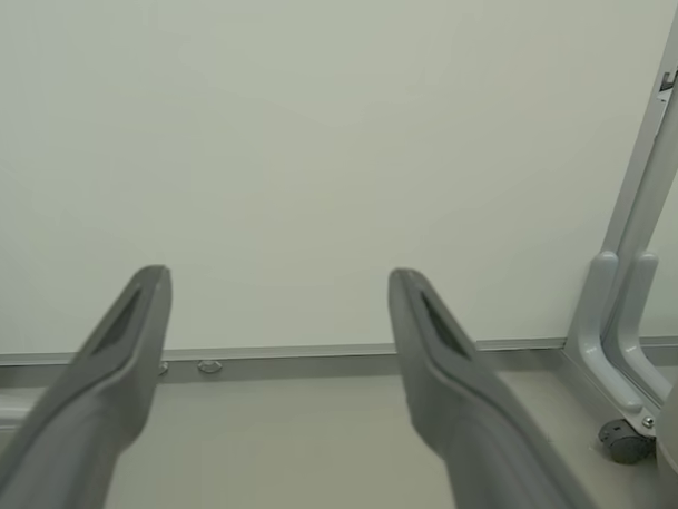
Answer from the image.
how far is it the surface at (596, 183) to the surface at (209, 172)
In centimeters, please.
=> Around 51.5 cm, point to point.
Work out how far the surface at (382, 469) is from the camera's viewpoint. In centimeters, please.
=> Depth: 71.8 cm.
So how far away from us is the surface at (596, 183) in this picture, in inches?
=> 30.8 in from the camera.
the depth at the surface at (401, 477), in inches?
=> It's 27.9 in away.
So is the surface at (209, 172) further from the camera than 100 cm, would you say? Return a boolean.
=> false
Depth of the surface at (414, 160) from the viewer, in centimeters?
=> 71.0 cm or so.
